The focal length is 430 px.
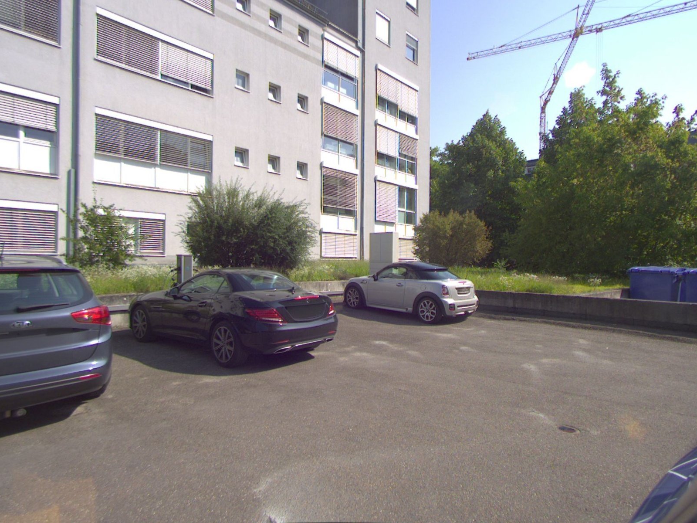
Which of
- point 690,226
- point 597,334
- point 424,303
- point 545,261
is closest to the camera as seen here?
point 597,334

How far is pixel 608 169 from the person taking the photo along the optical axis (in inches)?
674

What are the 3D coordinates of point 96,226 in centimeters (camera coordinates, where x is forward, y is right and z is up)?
(1297, -772, 103)

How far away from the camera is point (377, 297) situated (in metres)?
11.4

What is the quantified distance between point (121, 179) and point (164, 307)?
355 inches

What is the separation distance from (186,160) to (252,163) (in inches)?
115

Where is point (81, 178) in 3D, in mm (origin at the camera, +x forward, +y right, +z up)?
(13005, -8215, 2456)

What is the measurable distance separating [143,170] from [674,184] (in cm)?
1851

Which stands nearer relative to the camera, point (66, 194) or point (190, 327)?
point (190, 327)

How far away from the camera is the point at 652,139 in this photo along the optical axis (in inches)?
681

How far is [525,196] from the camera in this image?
20.0m

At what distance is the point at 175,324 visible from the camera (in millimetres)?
6763

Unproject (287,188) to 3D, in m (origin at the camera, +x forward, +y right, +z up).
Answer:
(19.36, -2.74, 3.17)

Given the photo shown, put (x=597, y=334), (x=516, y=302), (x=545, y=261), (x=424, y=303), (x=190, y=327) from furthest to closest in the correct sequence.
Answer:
(x=545, y=261) > (x=516, y=302) > (x=424, y=303) > (x=597, y=334) > (x=190, y=327)

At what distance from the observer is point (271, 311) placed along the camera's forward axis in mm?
5652

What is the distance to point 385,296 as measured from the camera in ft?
36.5

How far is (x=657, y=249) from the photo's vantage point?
1962 centimetres

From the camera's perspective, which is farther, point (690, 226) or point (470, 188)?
point (470, 188)

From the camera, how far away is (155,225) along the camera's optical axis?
590 inches

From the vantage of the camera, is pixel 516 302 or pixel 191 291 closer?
pixel 191 291

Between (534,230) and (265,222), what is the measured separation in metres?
12.0

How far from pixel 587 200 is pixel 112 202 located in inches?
685

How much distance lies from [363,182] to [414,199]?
5.65m
